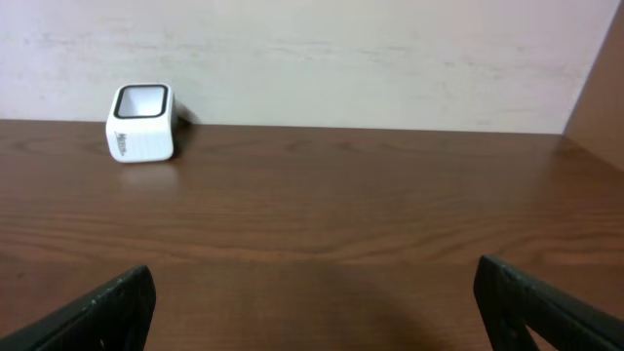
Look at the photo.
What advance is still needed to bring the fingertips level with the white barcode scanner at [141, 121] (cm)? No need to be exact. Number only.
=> 37
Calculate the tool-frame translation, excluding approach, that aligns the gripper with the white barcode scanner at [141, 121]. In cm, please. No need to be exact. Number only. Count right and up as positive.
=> (-24, -5)
